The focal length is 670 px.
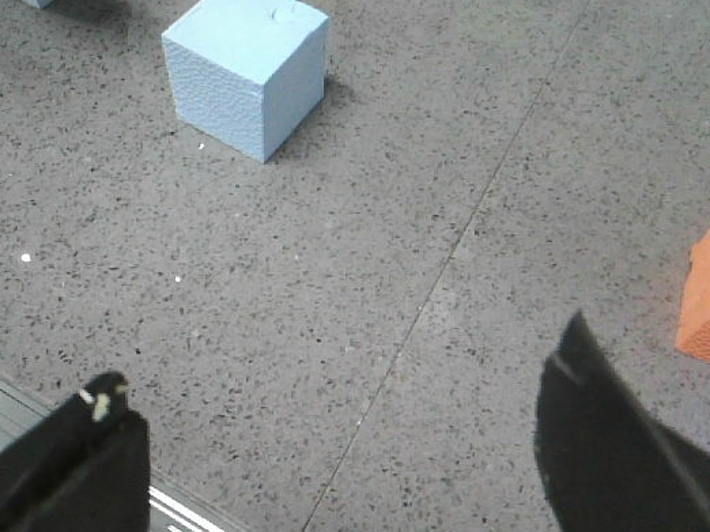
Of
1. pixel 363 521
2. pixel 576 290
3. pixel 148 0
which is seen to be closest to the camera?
pixel 363 521

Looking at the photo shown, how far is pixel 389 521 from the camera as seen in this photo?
27.6 cm

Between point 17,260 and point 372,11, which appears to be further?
point 372,11

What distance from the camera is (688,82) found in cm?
42.0

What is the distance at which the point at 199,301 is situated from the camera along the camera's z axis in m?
0.315

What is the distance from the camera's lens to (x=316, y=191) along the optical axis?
353mm

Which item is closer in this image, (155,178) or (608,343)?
(608,343)

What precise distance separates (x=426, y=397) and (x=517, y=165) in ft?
0.481

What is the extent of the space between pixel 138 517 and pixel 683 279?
0.310 m

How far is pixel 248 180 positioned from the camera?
0.352 m

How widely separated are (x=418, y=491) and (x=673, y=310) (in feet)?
0.513

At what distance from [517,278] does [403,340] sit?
0.069 meters

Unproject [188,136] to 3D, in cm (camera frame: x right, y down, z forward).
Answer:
(-9.2, -7.1, 36.3)

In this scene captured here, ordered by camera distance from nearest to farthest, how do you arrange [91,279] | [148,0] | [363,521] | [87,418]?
[87,418]
[363,521]
[91,279]
[148,0]

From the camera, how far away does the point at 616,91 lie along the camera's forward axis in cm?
41.0

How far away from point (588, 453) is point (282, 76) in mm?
263

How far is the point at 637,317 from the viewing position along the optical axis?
0.333m

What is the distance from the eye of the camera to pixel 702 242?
0.347 m

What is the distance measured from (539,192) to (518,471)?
149mm

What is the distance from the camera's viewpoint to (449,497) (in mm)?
283

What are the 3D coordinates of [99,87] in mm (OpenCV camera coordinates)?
(-146, -102, 376)

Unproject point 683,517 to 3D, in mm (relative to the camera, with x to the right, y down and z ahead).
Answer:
(35, 27, 75)

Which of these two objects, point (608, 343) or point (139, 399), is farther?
point (608, 343)
